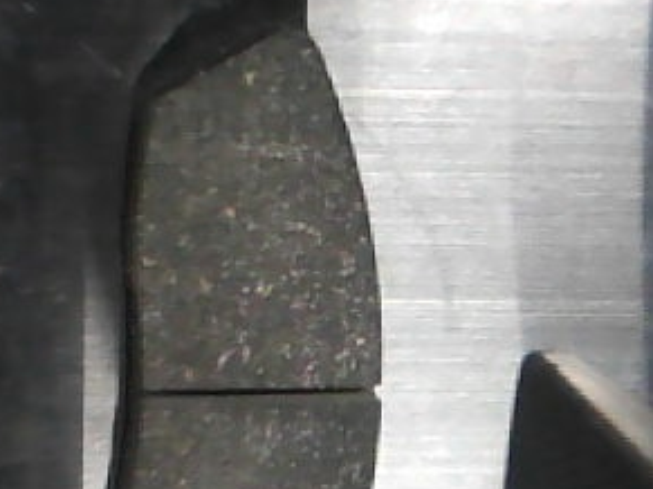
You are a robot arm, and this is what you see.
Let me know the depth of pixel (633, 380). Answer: Approximately 17.9cm.
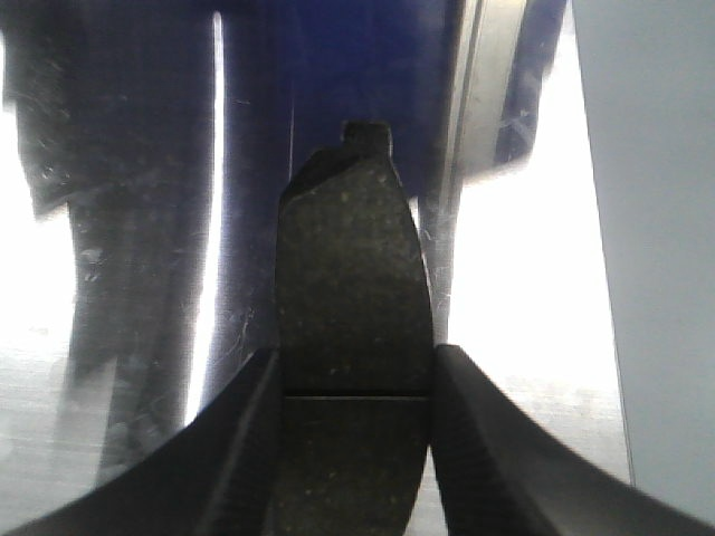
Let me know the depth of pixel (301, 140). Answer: Approximately 33.5cm.
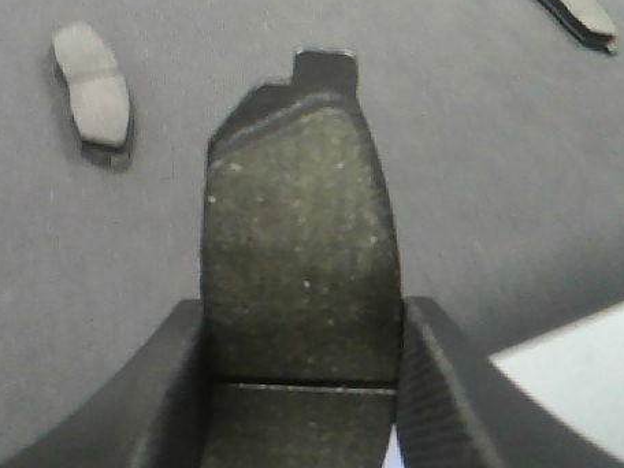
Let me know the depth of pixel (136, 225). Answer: Approximately 35.8cm.
